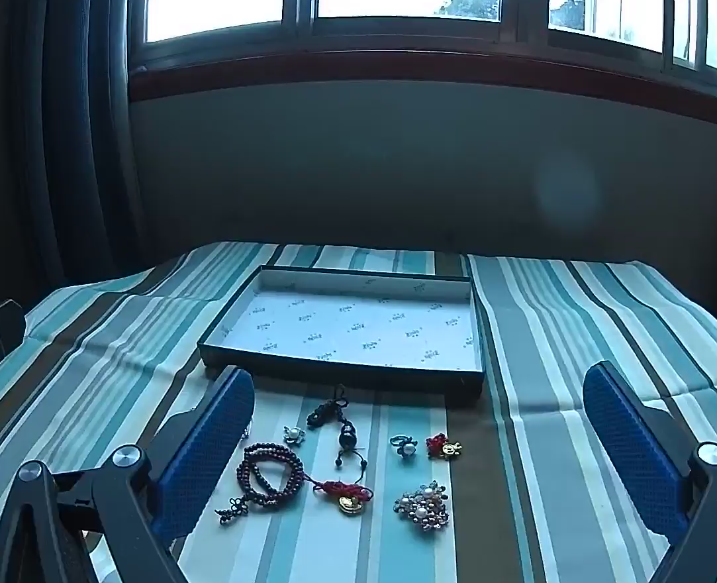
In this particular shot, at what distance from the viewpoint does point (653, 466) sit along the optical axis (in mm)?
64

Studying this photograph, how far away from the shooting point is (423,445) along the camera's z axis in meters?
0.366

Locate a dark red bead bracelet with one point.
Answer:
(271, 475)

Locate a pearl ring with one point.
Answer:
(294,435)

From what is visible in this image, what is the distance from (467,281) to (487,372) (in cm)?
16.9

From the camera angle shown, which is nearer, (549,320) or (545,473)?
(545,473)

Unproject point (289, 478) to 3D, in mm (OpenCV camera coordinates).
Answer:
(-65, 166, 331)

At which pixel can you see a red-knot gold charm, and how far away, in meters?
(345, 502), 0.310 meters

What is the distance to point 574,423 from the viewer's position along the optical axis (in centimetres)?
36.2

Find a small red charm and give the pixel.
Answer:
(443, 448)

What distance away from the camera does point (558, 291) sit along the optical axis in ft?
2.077

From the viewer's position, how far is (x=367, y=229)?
40.23 inches

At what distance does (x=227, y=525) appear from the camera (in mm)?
292

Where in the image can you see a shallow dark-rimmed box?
(340, 366)

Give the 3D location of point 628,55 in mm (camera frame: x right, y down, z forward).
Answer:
(734, -651, 794)

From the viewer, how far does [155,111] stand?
92.9 centimetres

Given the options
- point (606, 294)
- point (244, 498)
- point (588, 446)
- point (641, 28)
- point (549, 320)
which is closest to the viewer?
point (244, 498)

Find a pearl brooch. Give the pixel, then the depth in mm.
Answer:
(423, 505), 296 mm

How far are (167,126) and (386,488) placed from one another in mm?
1025

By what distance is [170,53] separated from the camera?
92.7cm

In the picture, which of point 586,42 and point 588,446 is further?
point 586,42

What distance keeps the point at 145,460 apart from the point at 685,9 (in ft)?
4.697

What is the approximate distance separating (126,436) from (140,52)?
1.098 meters
